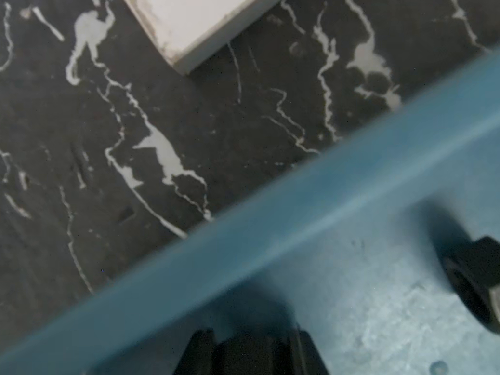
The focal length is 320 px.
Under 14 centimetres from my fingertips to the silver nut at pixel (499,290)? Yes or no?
Yes
